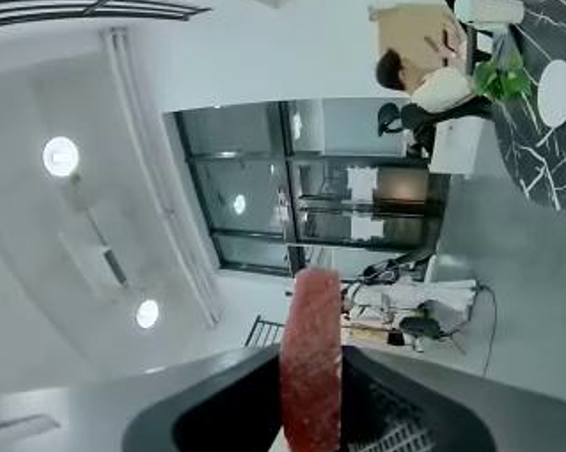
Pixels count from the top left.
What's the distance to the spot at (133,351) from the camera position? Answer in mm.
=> 5033 millimetres
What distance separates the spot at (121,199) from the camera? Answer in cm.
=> 461.6 centimetres
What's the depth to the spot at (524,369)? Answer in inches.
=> 50.7 inches
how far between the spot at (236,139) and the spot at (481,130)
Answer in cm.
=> 359.6 centimetres
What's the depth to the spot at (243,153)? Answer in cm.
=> 447.4 centimetres
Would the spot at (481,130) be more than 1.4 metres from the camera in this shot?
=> yes
